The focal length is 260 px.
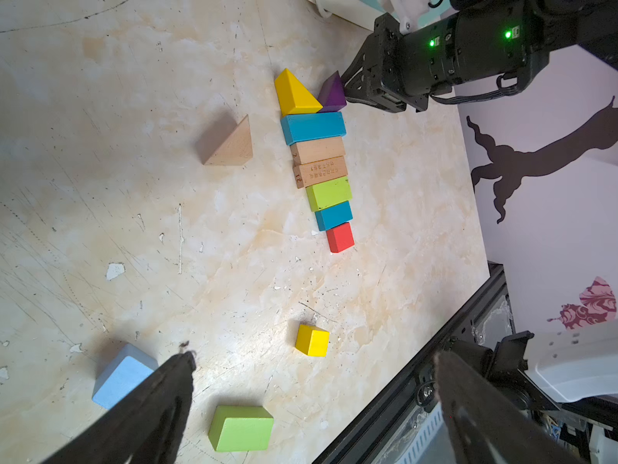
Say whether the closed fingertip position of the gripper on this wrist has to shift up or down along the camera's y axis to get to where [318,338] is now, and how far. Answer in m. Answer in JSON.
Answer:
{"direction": "down", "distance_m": 0.062}

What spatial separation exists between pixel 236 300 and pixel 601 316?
2.458 feet

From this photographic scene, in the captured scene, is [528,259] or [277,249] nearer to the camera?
[277,249]

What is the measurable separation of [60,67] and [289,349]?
309 millimetres

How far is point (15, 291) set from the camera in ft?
0.572

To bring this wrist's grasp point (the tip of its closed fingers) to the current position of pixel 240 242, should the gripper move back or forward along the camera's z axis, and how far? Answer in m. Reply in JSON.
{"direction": "forward", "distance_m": 0.169}

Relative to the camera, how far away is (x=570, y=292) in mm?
575

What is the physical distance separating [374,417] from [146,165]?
40.1 centimetres

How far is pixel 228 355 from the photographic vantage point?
25.4 cm

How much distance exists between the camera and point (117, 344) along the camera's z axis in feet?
0.674

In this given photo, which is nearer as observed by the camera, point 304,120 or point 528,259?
point 304,120

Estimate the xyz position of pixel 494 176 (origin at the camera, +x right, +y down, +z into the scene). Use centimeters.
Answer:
(45.1, -12.6, 62.6)

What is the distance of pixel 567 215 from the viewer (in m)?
0.543

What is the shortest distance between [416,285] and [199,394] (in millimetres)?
352

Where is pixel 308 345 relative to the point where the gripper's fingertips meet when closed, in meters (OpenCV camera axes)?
(-0.001, 0.067, 0.185)

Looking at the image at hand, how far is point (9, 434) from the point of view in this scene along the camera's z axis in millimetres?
172

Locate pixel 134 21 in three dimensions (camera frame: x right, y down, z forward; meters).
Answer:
(-0.152, -0.171, 0.219)

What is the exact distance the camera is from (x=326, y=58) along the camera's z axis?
1.148 ft

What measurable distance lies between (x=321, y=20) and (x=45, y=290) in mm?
407

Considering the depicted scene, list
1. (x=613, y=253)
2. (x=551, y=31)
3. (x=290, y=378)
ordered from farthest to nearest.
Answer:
1. (x=613, y=253)
2. (x=290, y=378)
3. (x=551, y=31)

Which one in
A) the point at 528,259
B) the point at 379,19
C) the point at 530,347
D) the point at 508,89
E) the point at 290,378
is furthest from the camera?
the point at 528,259

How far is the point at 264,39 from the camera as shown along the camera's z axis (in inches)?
11.59

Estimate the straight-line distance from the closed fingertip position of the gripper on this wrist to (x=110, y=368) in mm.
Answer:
174

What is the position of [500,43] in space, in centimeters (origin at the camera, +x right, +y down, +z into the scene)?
(15.2, -14.1, 20.1)

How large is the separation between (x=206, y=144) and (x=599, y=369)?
0.443m

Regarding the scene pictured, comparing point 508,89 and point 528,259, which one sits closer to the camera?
point 508,89

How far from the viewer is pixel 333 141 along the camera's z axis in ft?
1.084
